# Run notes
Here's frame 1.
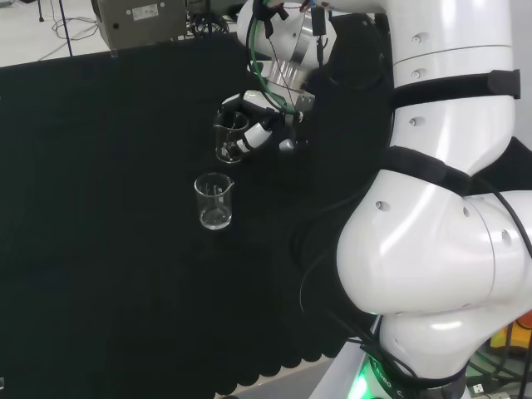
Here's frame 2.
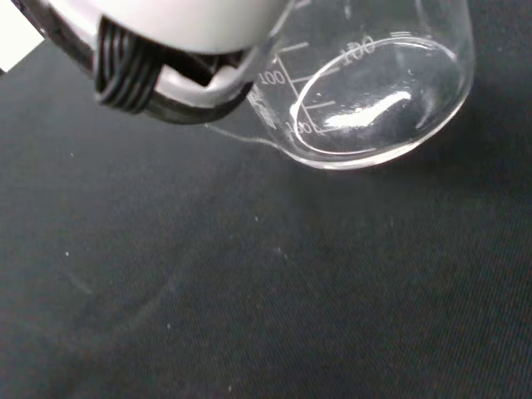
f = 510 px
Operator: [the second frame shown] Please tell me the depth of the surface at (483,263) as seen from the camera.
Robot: 11.6 centimeters
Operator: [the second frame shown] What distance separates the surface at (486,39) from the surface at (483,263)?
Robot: 9.0 centimeters
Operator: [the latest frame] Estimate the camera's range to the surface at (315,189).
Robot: 16.2 centimeters
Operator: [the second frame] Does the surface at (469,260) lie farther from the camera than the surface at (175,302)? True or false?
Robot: False
